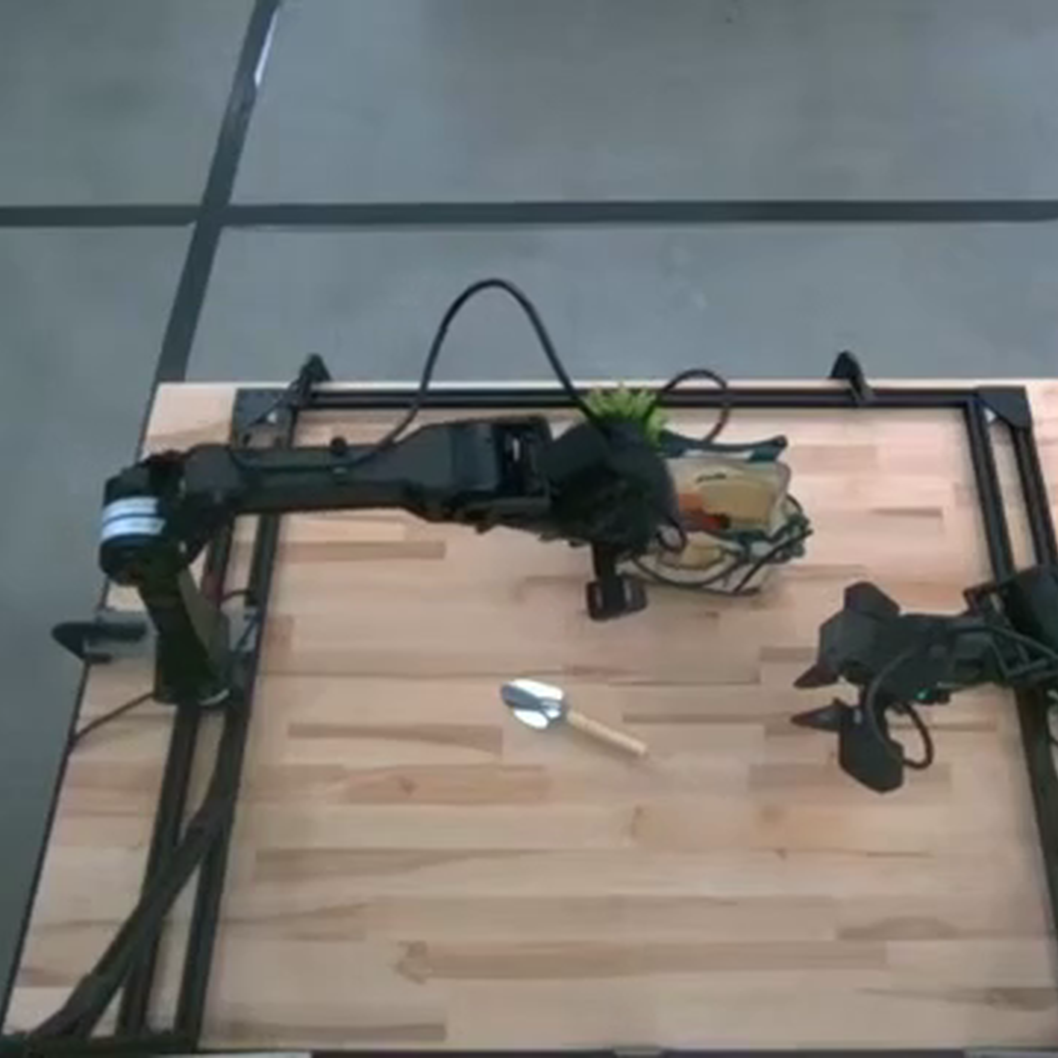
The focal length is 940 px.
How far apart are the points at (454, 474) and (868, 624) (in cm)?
37.4
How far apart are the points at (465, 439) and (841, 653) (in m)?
0.351
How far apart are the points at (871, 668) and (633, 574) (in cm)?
21.2
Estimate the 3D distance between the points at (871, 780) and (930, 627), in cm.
16.4
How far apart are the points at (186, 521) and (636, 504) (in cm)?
34.4
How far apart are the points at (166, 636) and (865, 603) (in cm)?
64.3
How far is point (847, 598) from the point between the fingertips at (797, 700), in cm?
11.0
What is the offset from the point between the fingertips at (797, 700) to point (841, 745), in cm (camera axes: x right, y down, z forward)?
1.5, 1.7, -10.9
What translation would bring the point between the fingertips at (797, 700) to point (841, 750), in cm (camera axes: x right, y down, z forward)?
1.4, 2.1, -11.3
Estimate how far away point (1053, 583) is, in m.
0.717
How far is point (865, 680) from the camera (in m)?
0.762
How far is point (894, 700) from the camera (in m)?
0.806
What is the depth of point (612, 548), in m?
0.832
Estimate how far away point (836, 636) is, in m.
0.785
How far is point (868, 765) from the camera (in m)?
0.770
